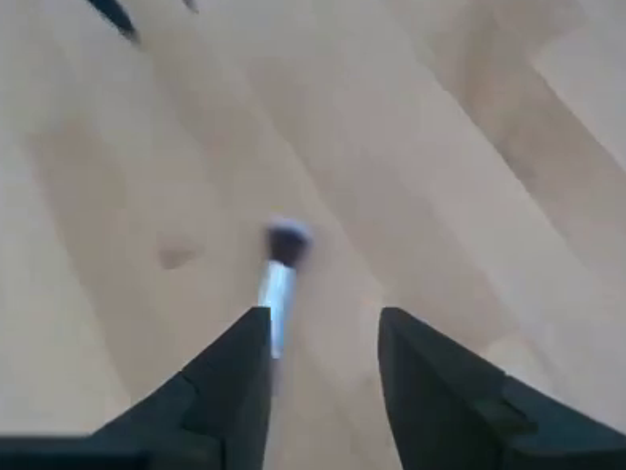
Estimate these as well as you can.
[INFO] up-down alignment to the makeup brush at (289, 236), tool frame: Down: 3.8 centimetres.
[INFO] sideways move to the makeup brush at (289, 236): Left: 0.7 centimetres.
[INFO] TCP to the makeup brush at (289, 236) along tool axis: 17.9 centimetres.
